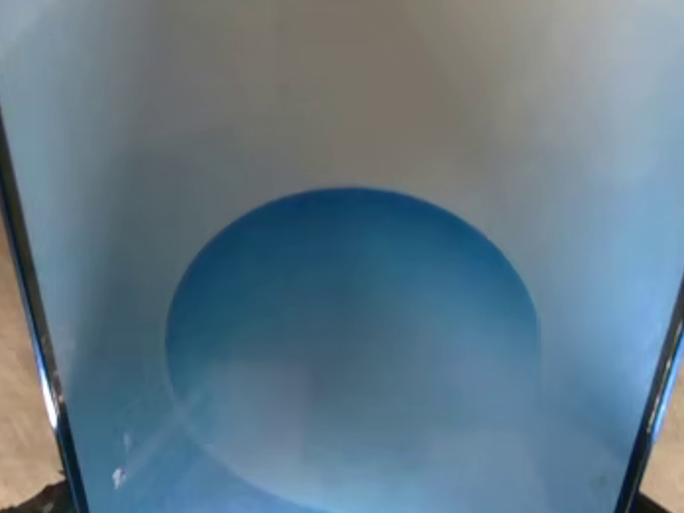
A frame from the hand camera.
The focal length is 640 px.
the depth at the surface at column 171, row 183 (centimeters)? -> I'd say 6.7cm.
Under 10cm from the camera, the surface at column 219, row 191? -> yes
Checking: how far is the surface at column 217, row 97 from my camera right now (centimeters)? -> It's roughly 6.4cm from the lens.
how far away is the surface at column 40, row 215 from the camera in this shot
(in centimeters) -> Somewhere near 6.9cm.
